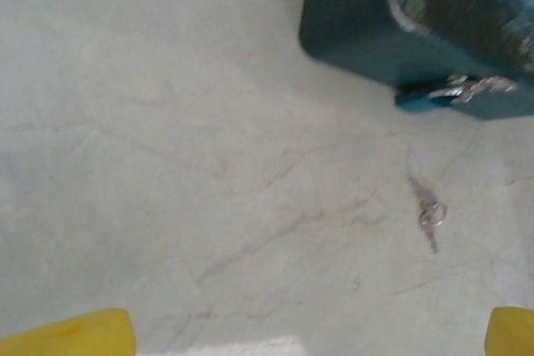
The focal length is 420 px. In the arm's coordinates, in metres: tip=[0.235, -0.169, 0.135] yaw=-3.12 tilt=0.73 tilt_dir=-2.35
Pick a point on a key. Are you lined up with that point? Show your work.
Key: pixel (430, 214)
Where the gripper would land, going straight down: (169, 255)
Offset right in the picture ≈ 0.168 m
Offset up in the picture ≈ 0.011 m
Picture right, in the arm's axes = (cos(yaw), sin(yaw)) = (cos(-3.12), sin(-3.12)) = (-1.000, -0.022)
Picture up, in the arm's axes = (-sin(yaw), cos(yaw)) = (0.022, -1.000)
Move = offset right × picture right + offset up × picture up = 0.168 × (-1.000, -0.022) + 0.011 × (0.022, -1.000) = (-0.168, -0.015) m
New position = tip + move = (0.235, -0.169) + (-0.168, -0.015) = (0.067, -0.184) m
Distance to move = √((-0.168)² + (-0.015)²) = 0.169 m
Lined up (within 0.02 m)? 0.169 ≥ 0.02, so no
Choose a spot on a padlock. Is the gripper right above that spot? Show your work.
Padlock: pixel (462, 89)
Where the gripper would land, going straight down: (169, 255)
Offset right in the picture ≈ 0.140 m
Offset up in the picture ≈ 0.083 m
Picture right, in the arm's axes = (cos(yaw), sin(yaw)) = (cos(-3.12), sin(-3.12)) = (-1.000, -0.022)
Picture up, in the arm's axes = (-sin(yaw), cos(yaw)) = (0.022, -1.000)
Move = offset right × picture right + offset up × picture up = 0.140 × (-1.000, -0.022) + 0.083 × (0.022, -1.000) = (-0.138, -0.086) m
New position = tip + move = (0.235, -0.169) + (-0.138, -0.086) = (0.097, -0.255) m
Distance to move = √((-0.138)² + (-0.086)²) = 0.163 m
Lined up (within 0.02 m)? 0.163 ≥ 0.02, so no
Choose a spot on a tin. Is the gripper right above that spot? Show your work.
Tin: pixel (462, 11)
Where the gripper would land, going straight down: (169, 255)
Offset right in the picture ≈ 0.102 m
Offset up in the picture ≈ 0.107 m
Picture right, in the arm's axes = (cos(yaw), sin(yaw)) = (cos(-3.12), sin(-3.12)) = (-1.000, -0.022)
Picture up, in the arm's axes = (-sin(yaw), cos(yaw)) = (0.022, -1.000)
Move = offset right × picture right + offset up × picture up = 0.102 × (-1.000, -0.022) + 0.107 × (0.022, -1.000) = (-0.100, -0.109) m
New position = tip + move = (0.235, -0.169) + (-0.100, -0.109) = (0.135, -0.278) m
Distance to move = √((-0.100)² + (-0.109)²) = 0.148 m
Lined up (within 0.02 m)? 0.148 ≥ 0.02, so no
